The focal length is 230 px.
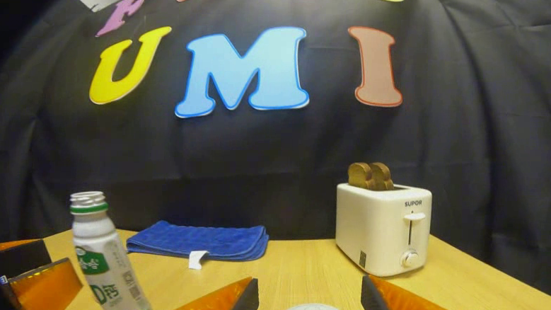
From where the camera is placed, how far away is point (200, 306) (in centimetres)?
9.1

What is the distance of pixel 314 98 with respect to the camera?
580 millimetres

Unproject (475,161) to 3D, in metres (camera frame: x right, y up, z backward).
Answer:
(0.533, 0.005, -0.433)

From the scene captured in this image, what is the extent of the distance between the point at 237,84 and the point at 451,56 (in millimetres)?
701

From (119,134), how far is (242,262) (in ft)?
1.836

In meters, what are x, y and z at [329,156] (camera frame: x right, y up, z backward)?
(0.139, -0.004, -0.568)

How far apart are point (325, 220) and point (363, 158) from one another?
211 millimetres

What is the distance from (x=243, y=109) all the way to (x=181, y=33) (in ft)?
1.389

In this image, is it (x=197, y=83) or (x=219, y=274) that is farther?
(x=197, y=83)

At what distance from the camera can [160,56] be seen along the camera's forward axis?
0.604 metres

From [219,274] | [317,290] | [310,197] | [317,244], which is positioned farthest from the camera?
[310,197]

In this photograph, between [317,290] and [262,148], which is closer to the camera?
[317,290]

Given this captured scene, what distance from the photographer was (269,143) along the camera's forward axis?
572mm

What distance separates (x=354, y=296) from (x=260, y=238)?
0.307 meters

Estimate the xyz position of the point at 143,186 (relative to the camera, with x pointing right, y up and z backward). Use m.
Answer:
(-0.390, -0.089, -0.578)

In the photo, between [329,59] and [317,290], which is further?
[329,59]

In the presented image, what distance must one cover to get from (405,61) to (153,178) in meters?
0.870

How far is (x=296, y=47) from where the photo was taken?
60.3cm

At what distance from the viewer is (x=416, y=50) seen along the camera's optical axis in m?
0.591

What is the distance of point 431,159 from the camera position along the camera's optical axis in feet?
1.761

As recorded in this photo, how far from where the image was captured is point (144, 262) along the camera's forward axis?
381mm

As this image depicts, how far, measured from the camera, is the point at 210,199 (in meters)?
0.577

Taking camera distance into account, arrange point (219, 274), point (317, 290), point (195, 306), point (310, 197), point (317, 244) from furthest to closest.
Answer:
point (310, 197) > point (317, 244) > point (219, 274) > point (317, 290) > point (195, 306)
